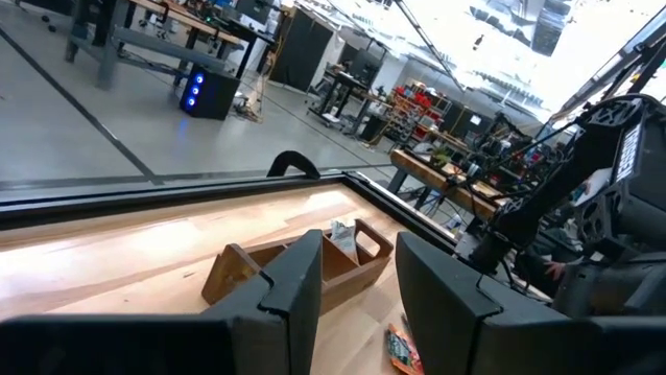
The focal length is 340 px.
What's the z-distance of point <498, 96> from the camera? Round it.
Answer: 4.47 m
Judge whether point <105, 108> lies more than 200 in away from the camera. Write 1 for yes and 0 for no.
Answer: 0
